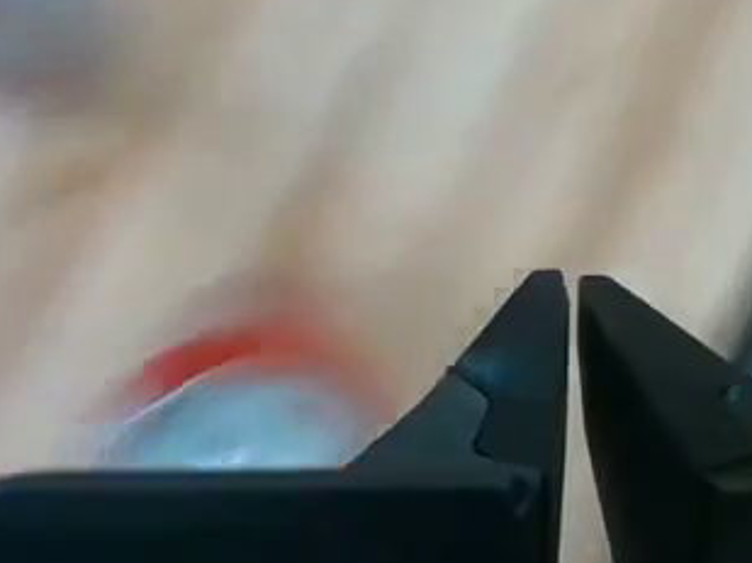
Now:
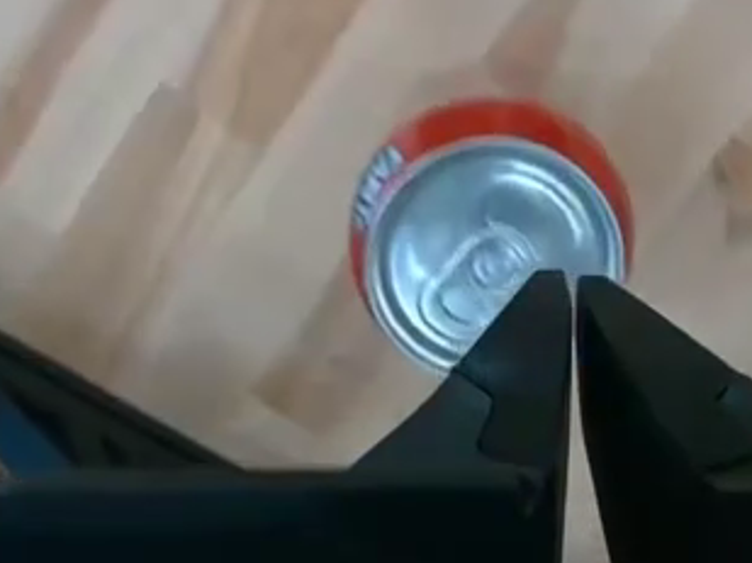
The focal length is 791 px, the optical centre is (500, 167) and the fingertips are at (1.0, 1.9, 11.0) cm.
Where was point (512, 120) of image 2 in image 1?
[265, 337]
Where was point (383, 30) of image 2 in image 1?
[128, 252]
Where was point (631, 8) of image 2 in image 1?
[382, 205]
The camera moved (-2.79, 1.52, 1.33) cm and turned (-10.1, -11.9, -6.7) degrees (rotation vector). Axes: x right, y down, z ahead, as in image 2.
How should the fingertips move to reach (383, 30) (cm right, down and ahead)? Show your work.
Same point in image 1: (128, 252)
Lens distortion: small
With the camera's turn undone = (128, 252) rotated by (10.1, 11.9, 6.7) degrees = (314, 79)
Shift in x = 314 − 383 = -69 px
Pixels from centre = 314 − 500 = -186 px
Depth = (focal length × move right − pixels from centre × move ahead) ÷ shift = (791 × (-2.79) − (-186) × 1.33) ÷ (-69) = (-2206.89 − (-247.38)) ÷ (-69) = -1959.51 ÷ (-69) = 28.4 cm
Right of the camera = (x − centre x) × depth ÷ focal length = (383 − 500) × 28.4 ÷ 791 = -4.2 cm
Down from the camera = (y − centre y) × depth ÷ focal length = (30 − 167) × 28.4 ÷ 791 = -4.9 cm
From the fingertips = (right, down, depth) − fingertips = (-4.2, -4.9, 28.4) − (1.0, 1.9, 11.0) = (-5.2, -6.8, 17.4) cm
Between the fingers? no
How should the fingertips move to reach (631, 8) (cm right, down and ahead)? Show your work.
Same point in image 1: (382, 205)
Lens distortion: small
With the camera's turn undone = (382, 205) rotated by (10.1, 11.9, 6.7) degrees = (552, 61)
Shift in x = 552 − 631 = -79 px
Pixels from centre = 552 − 500 = 52 px
Depth = (focal length × move right − pixels from centre × move ahead) ÷ shift = (791 × (-2.79) − 52 × 1.33) ÷ (-79) = (-2206.89 − 69.16) ÷ (-79) = -2276.05 ÷ (-79) = 28.8 cm
Right of the camera = (x − centre x) × depth ÷ focal length = (631 − 500) × 28.8 ÷ 791 = 4.8 cm
Down from the camera = (y − centre y) × depth ÷ focal length = (8 − 167) × 28.8 ÷ 791 = -5.8 cm
From the fingertips = (right, down, depth) − fingertips = (4.8, -5.8, 28.8) − (1.0, 1.9, 11.0) = (3.8, -7.7, 17.8) cm
Between the fingers? no
